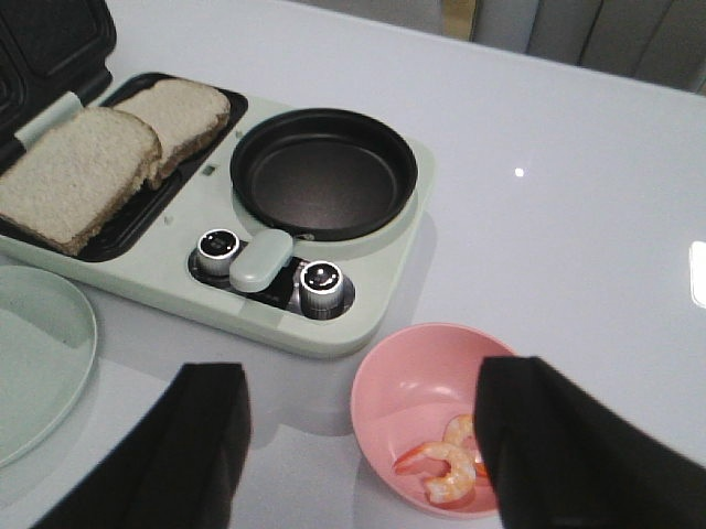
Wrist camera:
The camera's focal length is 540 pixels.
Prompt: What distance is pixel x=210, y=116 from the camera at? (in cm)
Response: 52.2cm

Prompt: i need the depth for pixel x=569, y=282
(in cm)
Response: 50.8cm

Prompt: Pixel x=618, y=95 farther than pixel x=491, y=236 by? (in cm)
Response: 18.4cm

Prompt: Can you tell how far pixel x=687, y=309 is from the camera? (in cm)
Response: 49.4cm

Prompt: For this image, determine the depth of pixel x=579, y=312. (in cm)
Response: 48.6cm

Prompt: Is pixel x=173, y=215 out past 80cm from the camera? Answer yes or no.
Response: No

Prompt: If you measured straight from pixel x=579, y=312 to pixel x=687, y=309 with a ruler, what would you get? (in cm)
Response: 10.1cm

